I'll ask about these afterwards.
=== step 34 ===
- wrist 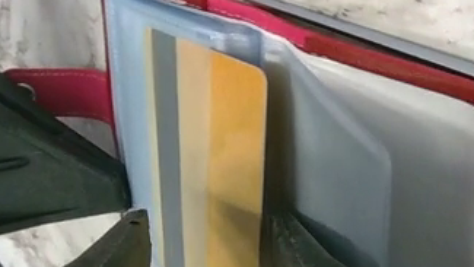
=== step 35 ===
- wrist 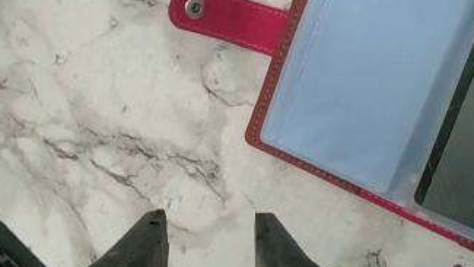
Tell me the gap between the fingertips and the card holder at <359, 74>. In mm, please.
110

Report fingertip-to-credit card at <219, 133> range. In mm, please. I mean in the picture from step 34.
24

